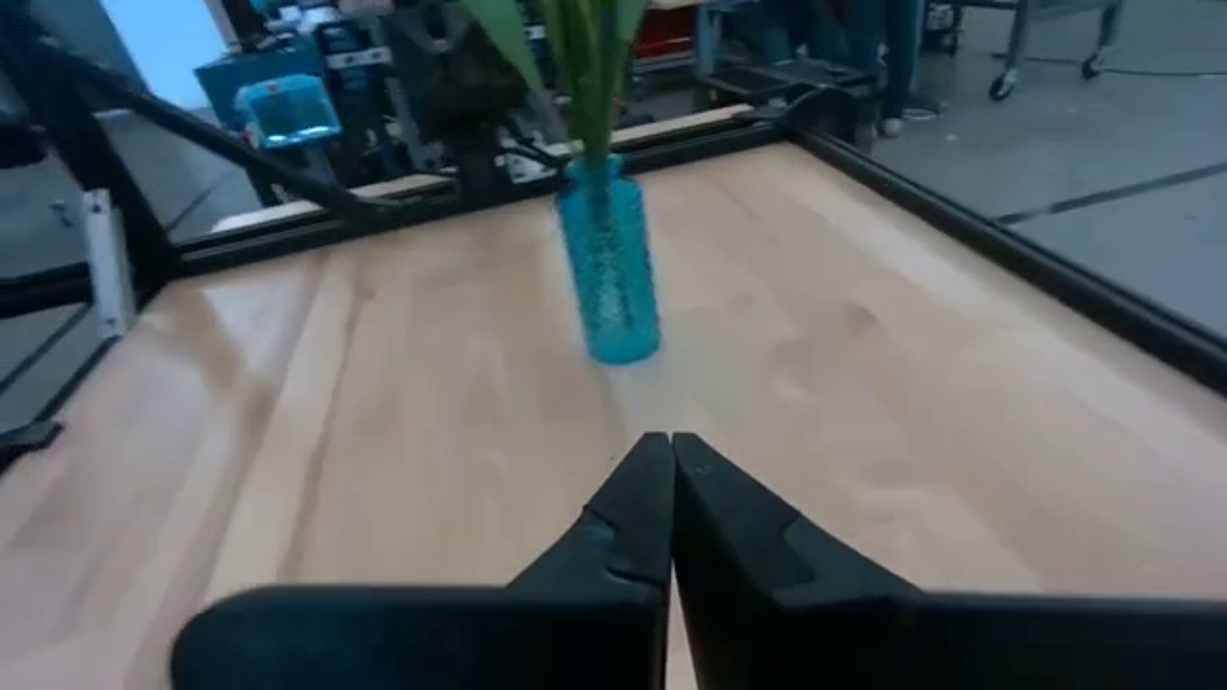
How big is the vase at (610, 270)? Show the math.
Physical span ≈ 13.1 cm
Opposite edges: (593, 166), (626, 363)
Span in pixels = √((626 - 593)² + (363 - 166)²) = 200 px
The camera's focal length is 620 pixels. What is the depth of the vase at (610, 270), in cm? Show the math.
Distance = focal length × physical span / span in pixels = 620 × 13.1 / 200 = 40.6 cm
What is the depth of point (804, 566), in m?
0.061
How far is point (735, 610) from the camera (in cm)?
6.8
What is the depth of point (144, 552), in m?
0.345
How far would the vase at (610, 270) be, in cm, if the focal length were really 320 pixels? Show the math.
Distance = focal length × physical span / span in pixels = 320 × 13.1 / 200 = 21.0 cm
